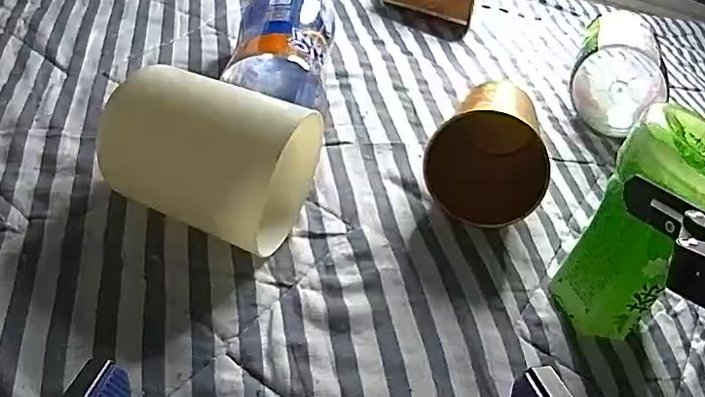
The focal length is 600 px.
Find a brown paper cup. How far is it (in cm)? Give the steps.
Pixel: (483, 166)
Edge pixels: (423, 176), (541, 140)
Size in pixels = √((541 − 423)² + (176 − 140)²) = 123 px
Real size ≈ 7.1 cm
Depth = focal length × real size ÷ size in pixels = 600 × 7.1 ÷ 123 = 34.6 cm
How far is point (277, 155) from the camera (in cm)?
25.4
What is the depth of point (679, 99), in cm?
54.6
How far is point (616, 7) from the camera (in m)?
0.764
